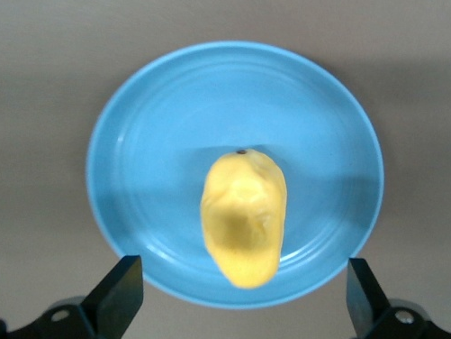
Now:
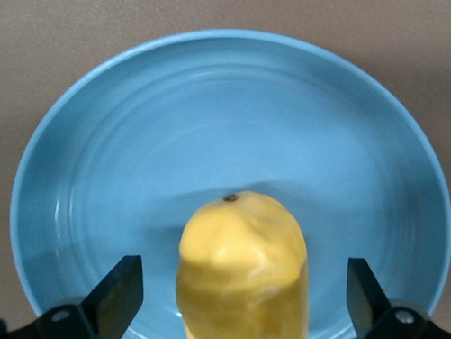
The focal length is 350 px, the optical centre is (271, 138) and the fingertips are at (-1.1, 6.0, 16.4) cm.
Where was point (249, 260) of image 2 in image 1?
[253, 190]
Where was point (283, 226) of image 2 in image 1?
[274, 173]
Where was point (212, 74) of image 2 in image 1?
[232, 68]
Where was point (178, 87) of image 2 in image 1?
[208, 75]
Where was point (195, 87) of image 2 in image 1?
[217, 75]
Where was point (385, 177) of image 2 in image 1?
[345, 150]
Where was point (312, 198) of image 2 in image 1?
[294, 159]
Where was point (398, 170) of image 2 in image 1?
[353, 147]
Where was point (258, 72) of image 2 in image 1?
[262, 69]
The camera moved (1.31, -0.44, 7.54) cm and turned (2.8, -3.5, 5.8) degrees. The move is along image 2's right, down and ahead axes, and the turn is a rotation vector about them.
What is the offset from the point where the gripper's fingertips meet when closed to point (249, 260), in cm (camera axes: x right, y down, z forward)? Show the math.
Match in image 1: (253, 190)
Lens distortion: small
Corrected for the turn = (253, 190) rotated by (-2.8, 3.5, -5.8) degrees = (281, 208)
Shift in y = 208 - 260 = -52 px
Pixels from centre = 208 - 138 = 70 px
Depth = (focal length · move down - pixels from centre · move ahead) / shift = (350 · (-0.44) - 70 · 7.54) / (-52) = (-154 - 527.8) / (-52) = -681.8 / (-52) = 13.1 cm
Right of the camera = (x - centre x) · depth / focal length = (249 - 271) · 13.1 / 350 = -0.8 cm
Down from the camera = (y - centre y) · depth / focal length = (260 - 138) · 13.1 / 350 = 4.6 cm
From the fingertips = (right, down, depth) - fingertips = (-0.8, 4.6, 13.1) - (-1.1, 6.0, 16.4) = (0.3, -1.4, -3.3) cm
Is that point where the fingertips would close? maybe
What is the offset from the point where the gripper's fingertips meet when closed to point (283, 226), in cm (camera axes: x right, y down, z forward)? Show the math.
Match in image 1: (274, 173)
Lens distortion: small
Corrected for the turn = (274, 173) rotated by (-2.8, 3.5, -5.8) degrees = (300, 189)
Shift in y = 189 - 226 = -37 px
Pixels from centre = 189 - 138 = 51 px
Depth = (focal length · move down - pixels from centre · move ahead) / shift = (350 · (-0.44) - 51 · 7.54) / (-37) = (-154 - 384.54) / (-37) = -538.54 / (-37) = 14.6 cm
Right of the camera = (x - centre x) · depth / focal length = (283 - 271) · 14.6 / 350 = 0.5 cm
Down from the camera = (y - centre y) · depth / focal length = (226 - 138) · 14.6 / 350 = 3.7 cm
From the fingertips = (right, down, depth) - fingertips = (0.5, 3.7, 14.6) - (-1.1, 6.0, 16.4) = (1.6, -2.3, -1.8) cm
Is that point where the fingertips would close? no
